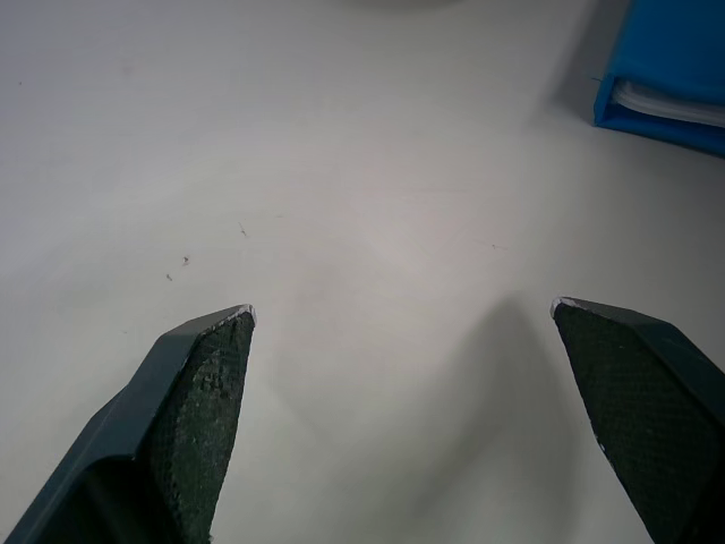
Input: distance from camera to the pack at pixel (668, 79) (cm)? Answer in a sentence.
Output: Relative to the camera, the pack at pixel (668, 79) sits at a depth of 13.7 centimetres.
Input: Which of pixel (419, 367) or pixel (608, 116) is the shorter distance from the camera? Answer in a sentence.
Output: Out of pixel (419, 367) and pixel (608, 116), closest to the camera is pixel (419, 367).
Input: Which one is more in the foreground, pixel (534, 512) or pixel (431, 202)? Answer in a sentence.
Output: Of the two, pixel (534, 512) and pixel (431, 202), the one nearest the camera is pixel (534, 512).
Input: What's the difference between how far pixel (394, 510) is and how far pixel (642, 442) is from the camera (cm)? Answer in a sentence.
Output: The camera's distance to pixel (394, 510) is greater than its distance to pixel (642, 442) by 2.3 centimetres.
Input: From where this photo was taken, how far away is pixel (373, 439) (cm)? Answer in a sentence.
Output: Pixel (373, 439) appears at a camera distance of 10.3 centimetres.
